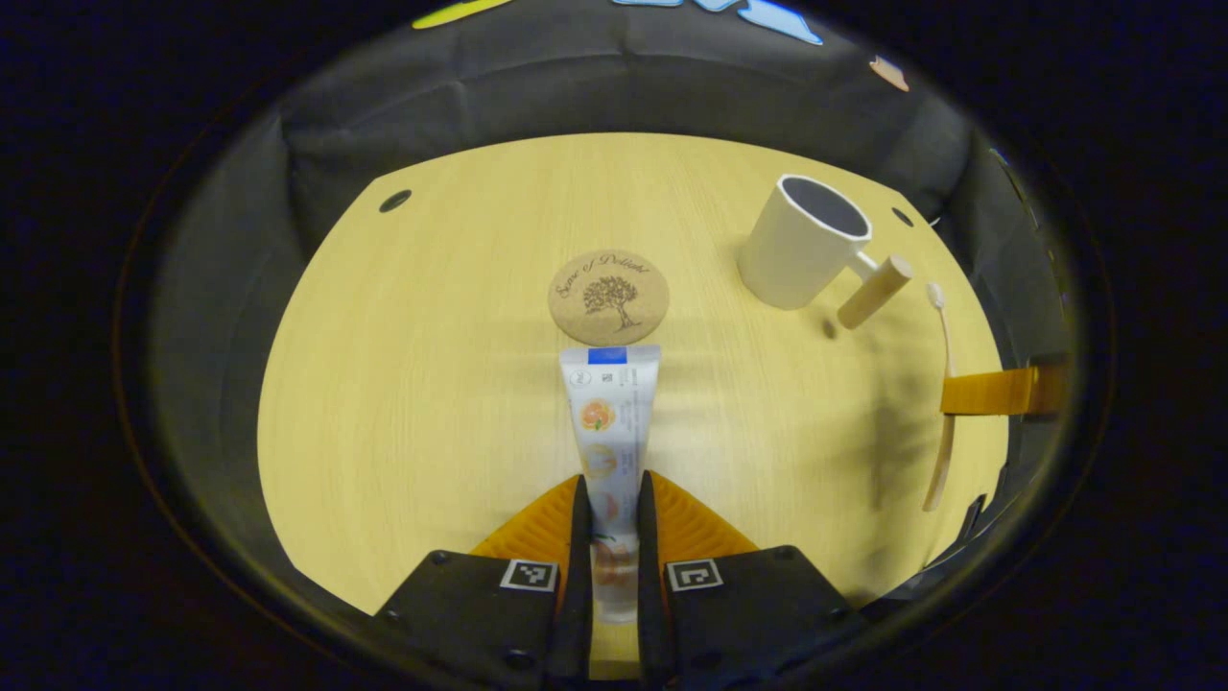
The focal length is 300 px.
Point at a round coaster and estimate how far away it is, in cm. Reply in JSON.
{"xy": [607, 296], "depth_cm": 27.8}
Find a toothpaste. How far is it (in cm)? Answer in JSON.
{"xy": [616, 444], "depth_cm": 10.5}
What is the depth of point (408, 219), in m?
0.35
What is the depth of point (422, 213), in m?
0.36
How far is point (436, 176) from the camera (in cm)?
40.8
